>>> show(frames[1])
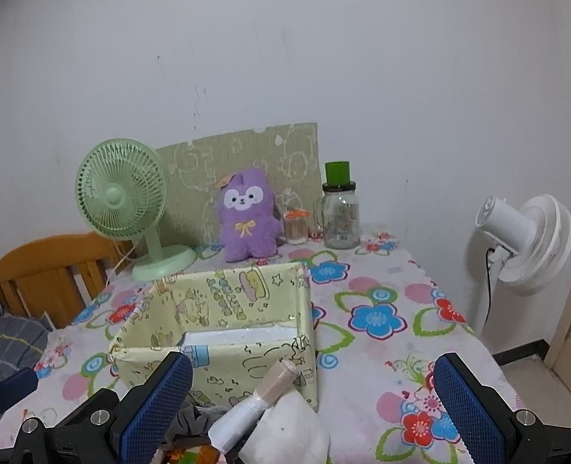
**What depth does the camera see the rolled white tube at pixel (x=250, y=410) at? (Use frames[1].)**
18.5 cm

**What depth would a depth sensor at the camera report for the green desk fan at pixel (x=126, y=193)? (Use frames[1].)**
50.1 cm

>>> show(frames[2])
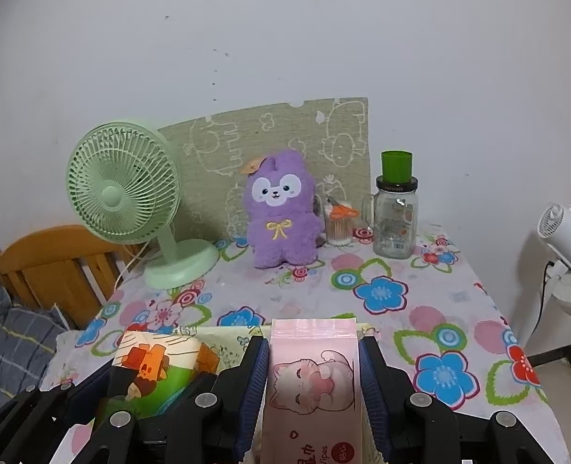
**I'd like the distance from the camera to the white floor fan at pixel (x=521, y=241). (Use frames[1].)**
54.1 cm

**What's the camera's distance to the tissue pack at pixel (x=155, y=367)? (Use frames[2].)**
11.3 cm

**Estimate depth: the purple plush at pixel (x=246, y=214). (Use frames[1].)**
62.3 cm

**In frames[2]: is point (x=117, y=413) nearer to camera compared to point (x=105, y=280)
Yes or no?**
yes

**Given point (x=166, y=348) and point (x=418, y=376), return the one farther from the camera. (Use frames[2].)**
point (x=418, y=376)

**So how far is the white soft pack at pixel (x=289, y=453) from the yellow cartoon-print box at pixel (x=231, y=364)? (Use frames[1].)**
8.7 cm

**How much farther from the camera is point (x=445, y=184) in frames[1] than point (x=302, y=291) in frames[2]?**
25.5 cm

